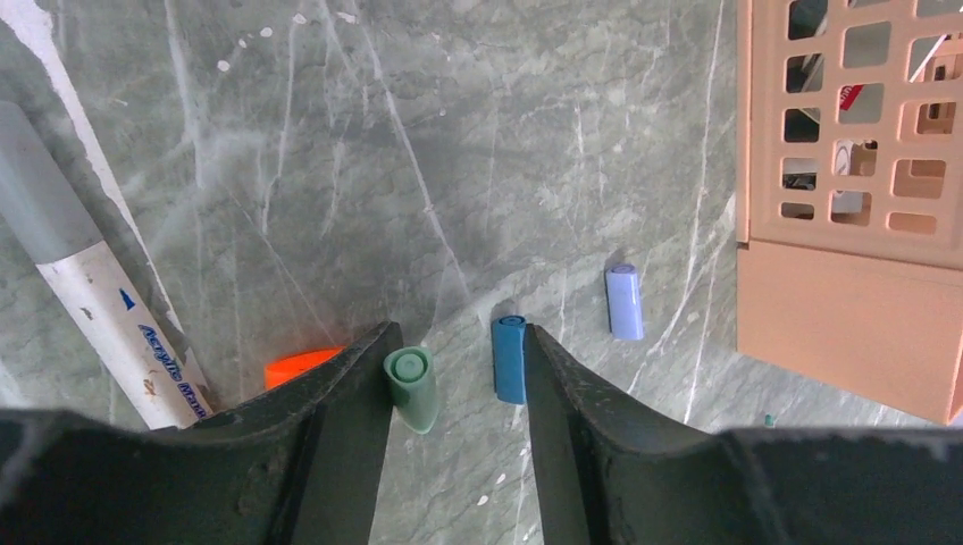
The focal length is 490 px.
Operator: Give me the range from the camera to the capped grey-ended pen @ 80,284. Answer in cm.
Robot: Around 10.1 centimeters.
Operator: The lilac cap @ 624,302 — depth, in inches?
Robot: Its depth is about 7.7 inches.
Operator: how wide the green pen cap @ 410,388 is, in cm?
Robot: Around 1.2 centimeters, I'd say.
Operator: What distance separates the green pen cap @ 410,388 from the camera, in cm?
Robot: It's roughly 12.6 centimeters from the lens.
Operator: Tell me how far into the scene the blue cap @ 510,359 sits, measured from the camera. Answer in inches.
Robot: It's about 6.8 inches away.
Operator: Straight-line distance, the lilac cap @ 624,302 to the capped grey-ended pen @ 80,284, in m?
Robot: My estimate is 0.171 meters.
